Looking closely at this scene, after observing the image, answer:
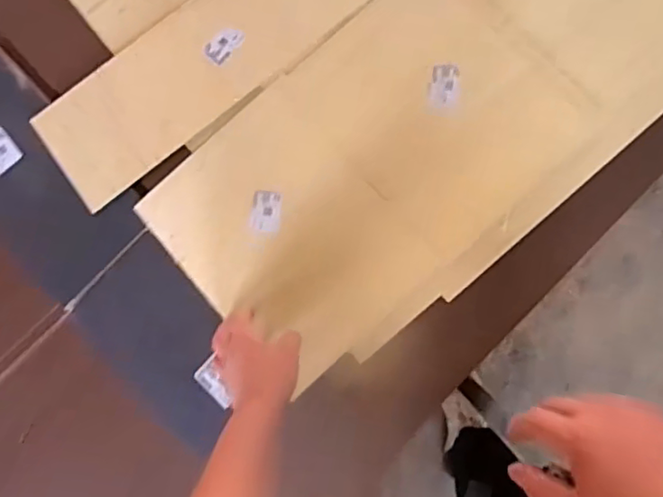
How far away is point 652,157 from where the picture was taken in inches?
29.96

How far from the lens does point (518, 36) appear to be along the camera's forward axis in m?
0.774

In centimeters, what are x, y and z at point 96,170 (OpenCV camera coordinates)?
(-31.9, -11.0, 81.1)

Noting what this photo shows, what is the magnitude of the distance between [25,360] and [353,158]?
0.519 meters

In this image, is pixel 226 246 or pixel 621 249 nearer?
pixel 226 246

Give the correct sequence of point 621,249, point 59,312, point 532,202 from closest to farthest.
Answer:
point 532,202, point 59,312, point 621,249

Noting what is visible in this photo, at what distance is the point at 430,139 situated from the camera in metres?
0.776

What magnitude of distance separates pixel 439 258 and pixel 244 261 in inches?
10.10

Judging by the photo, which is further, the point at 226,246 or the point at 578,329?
the point at 578,329

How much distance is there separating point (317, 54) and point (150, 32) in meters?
0.245

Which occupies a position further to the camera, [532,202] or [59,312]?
[59,312]

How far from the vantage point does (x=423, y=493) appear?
130.2 centimetres

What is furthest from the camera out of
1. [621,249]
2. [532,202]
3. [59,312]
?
[621,249]

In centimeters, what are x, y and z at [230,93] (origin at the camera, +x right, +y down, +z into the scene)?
(-14.0, -21.7, 80.5)

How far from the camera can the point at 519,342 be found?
4.525 ft

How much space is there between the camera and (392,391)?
76.7cm

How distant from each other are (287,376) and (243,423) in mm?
73

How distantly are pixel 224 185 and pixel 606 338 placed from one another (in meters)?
0.985

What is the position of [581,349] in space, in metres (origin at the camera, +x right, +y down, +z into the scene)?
(0.587, 0.232, 1.379)

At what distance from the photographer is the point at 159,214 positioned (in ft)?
2.632

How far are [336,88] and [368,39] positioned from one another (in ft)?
0.281

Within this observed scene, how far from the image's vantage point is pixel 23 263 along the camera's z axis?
2.934 feet

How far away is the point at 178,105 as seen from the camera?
2.652 feet
